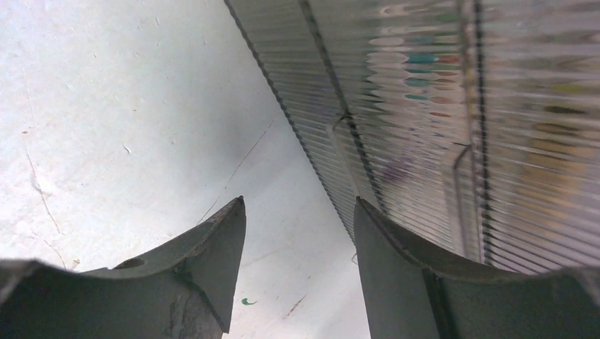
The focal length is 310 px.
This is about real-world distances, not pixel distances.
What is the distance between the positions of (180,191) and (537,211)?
139 mm

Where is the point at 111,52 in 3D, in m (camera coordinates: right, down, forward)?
(-0.073, -0.045, 0.116)

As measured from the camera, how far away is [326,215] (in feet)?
0.71

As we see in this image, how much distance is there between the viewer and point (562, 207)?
68mm

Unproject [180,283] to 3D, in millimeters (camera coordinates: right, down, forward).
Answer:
(-27, 25, 67)

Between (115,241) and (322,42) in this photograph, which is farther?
(115,241)

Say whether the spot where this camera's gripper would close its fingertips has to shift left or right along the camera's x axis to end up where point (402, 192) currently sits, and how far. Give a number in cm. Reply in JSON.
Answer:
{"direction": "right", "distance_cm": 4.0}

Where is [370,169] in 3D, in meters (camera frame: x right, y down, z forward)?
(0.028, 0.000, 0.128)

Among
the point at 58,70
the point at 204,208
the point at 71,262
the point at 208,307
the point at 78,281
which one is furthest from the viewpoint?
the point at 204,208

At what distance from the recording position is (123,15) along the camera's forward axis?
11.4 centimetres

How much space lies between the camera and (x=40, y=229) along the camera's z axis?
0.12m

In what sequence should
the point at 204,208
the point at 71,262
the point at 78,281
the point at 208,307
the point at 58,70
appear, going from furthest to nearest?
the point at 204,208
the point at 71,262
the point at 58,70
the point at 208,307
the point at 78,281

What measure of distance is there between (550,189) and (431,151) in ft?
0.10

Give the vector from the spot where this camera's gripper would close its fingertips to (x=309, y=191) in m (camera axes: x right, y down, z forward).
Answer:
(0.006, -0.003, 0.050)

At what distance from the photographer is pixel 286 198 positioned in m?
0.19

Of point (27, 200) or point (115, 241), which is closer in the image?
point (27, 200)

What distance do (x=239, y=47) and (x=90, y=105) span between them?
0.219 feet

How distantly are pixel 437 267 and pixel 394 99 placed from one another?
46 mm

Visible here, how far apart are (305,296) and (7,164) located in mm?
192

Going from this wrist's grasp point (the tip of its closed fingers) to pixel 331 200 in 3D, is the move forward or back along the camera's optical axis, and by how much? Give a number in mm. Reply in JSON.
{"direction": "forward", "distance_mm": 60}

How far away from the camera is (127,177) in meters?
0.13

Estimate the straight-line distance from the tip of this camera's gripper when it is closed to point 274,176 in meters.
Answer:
0.04

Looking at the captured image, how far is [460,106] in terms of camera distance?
0.07 meters

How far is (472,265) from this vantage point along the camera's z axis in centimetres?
7.2

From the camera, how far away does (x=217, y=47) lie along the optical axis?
0.450 feet

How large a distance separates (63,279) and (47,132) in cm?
10.1

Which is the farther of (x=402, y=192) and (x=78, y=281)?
(x=402, y=192)
